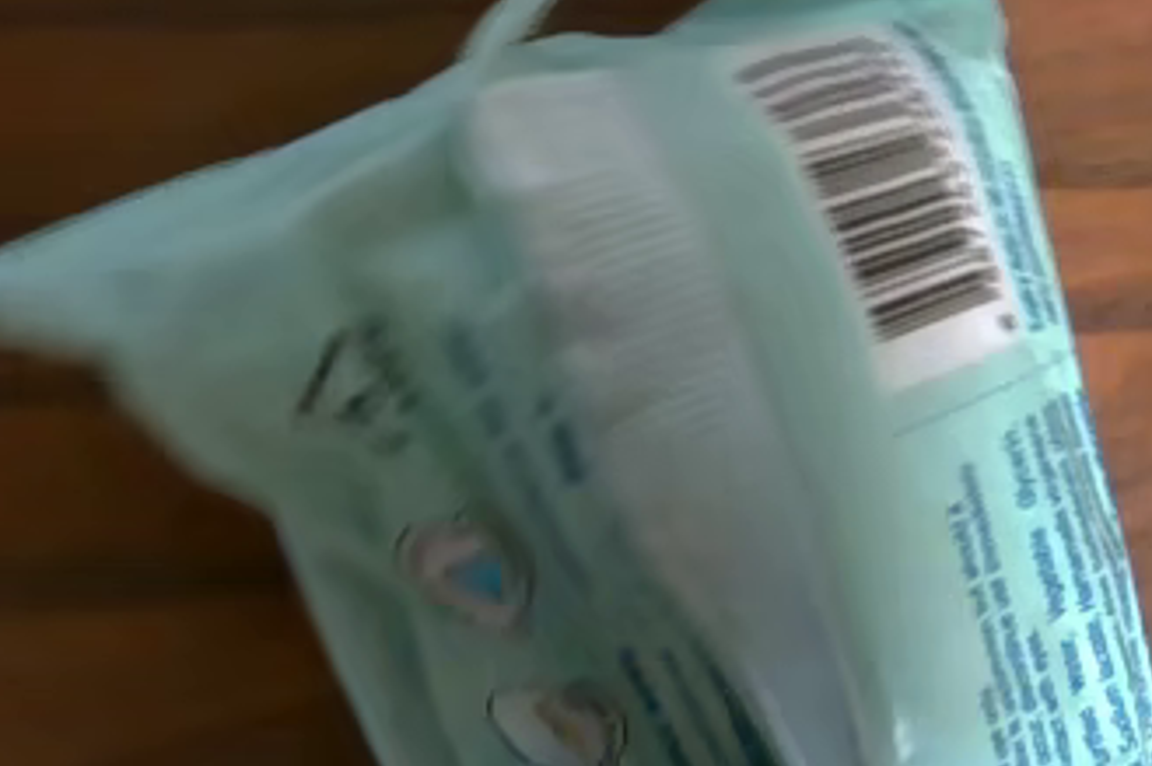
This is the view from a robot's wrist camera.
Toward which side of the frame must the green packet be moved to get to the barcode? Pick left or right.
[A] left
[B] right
[B]
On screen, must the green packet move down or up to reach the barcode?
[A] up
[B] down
[A]
